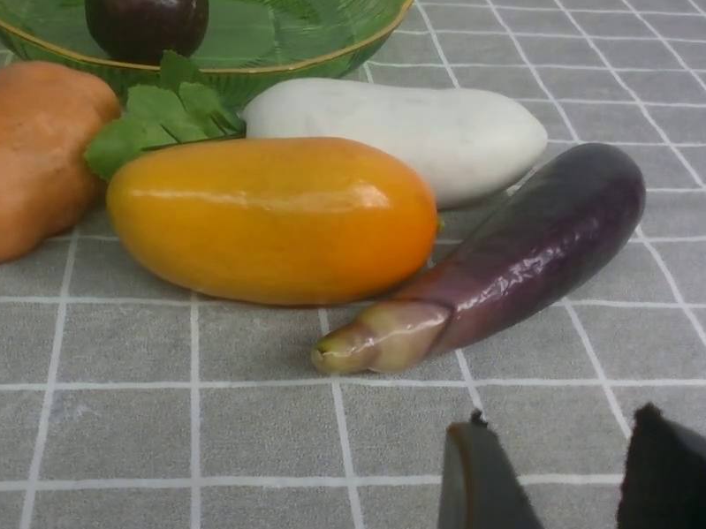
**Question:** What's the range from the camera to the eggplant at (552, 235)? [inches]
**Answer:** It's 11 inches away.

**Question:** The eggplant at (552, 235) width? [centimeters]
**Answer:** Approximately 3 centimeters.

